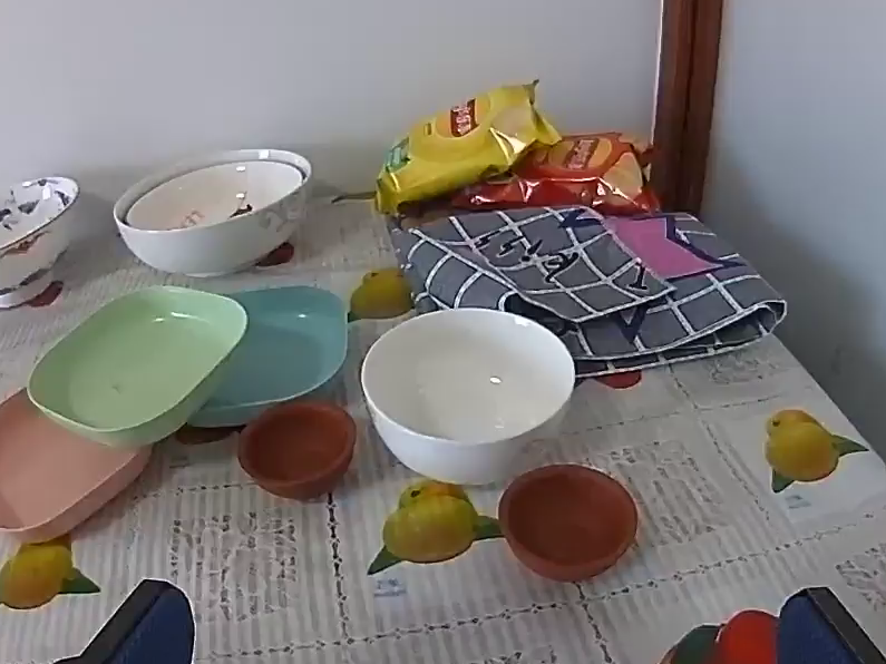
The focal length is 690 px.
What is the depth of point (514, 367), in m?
0.427
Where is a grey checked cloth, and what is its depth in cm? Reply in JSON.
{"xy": [630, 294], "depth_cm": 50.6}
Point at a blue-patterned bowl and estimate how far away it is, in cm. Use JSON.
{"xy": [29, 244], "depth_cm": 51.5}
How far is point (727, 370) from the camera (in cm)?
48.4
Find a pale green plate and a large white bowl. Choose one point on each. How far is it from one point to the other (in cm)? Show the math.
Pale green plate: pixel (123, 380), depth ≈ 42.8 cm
Large white bowl: pixel (463, 384), depth ≈ 43.1 cm
Offset in the image plane ≈ 23.6 cm
Depth offset = 43.1 − 42.8 = 0.3 cm
Distance = √(offset in the image plane² + depth offset²) = √(23.6² + 0.3²) = 23.6 cm
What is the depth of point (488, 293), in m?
0.443
